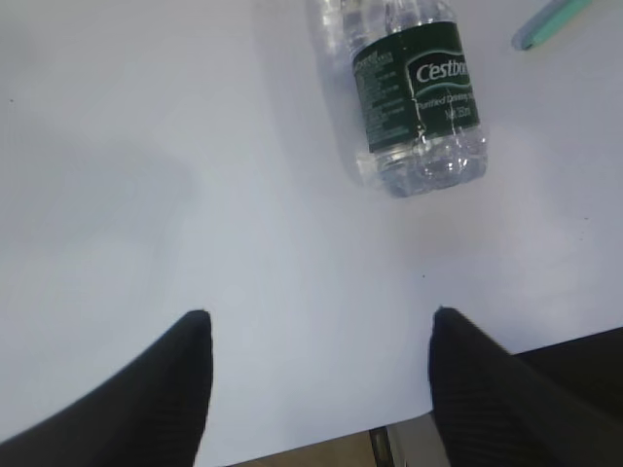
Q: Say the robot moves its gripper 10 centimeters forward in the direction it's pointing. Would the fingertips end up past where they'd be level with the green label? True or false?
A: false
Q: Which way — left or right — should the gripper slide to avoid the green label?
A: left
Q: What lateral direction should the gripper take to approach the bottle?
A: right
